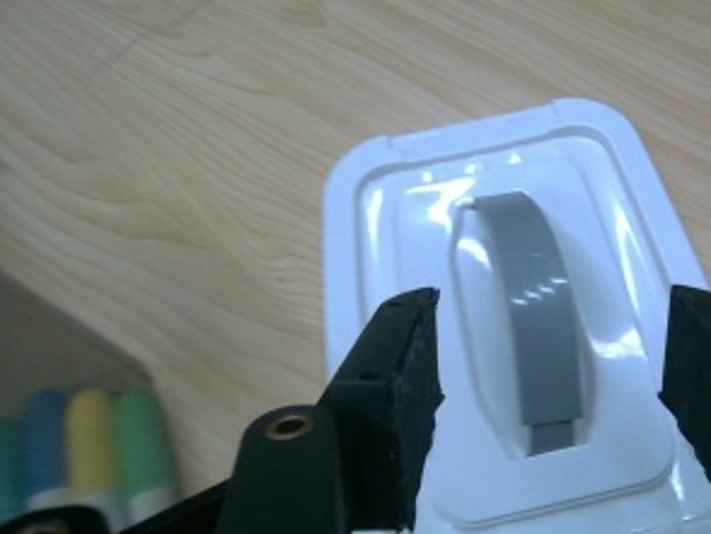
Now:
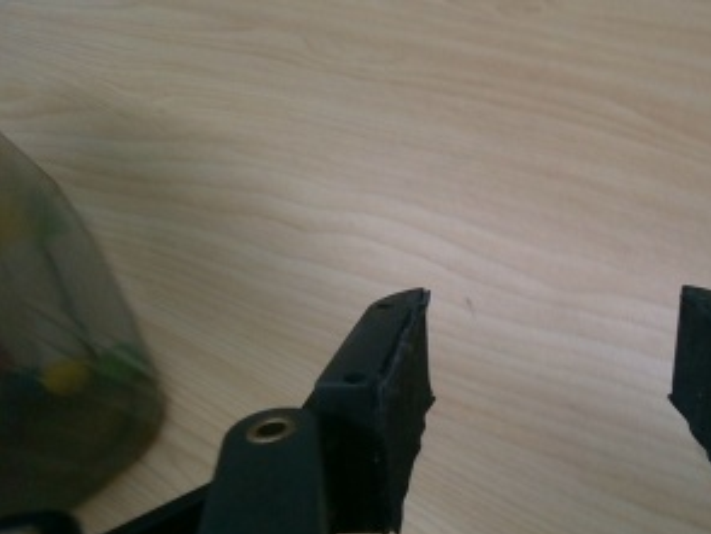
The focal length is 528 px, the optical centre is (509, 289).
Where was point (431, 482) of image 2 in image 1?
out of view
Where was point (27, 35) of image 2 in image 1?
[149, 104]
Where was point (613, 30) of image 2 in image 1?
out of view
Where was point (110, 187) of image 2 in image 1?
[207, 384]
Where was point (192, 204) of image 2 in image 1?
hidden
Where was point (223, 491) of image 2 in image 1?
on the gripper
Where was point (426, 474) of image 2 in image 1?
out of view
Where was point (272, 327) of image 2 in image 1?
out of view
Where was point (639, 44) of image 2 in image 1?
out of view
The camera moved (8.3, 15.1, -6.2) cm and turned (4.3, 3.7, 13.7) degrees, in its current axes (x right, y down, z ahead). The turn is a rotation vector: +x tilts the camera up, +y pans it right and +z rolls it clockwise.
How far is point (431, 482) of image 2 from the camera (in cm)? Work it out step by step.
Match in image 1: out of view, so can't triangulate
Estimated depth: about 18.9 cm
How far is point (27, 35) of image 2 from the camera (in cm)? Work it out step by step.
Match in image 1: (149, 104)
Lens distortion: small
Without the rotation = (149, 104) rotated by (-4.3, -3.7, -13.7) degrees = (73, 236)
Parallax in y = 236 - 35 = 201 px
Pixels from centre = 236 - 289 = -53 px
Depth = (focal length * move down - pixels from centre * move ahead) / parallax = (528 * 15.1 - (-53) * (-6.2)) / 201 = (7972.8 - 328.6) / 201 = 7644.2 / 201 = 38.0 cm
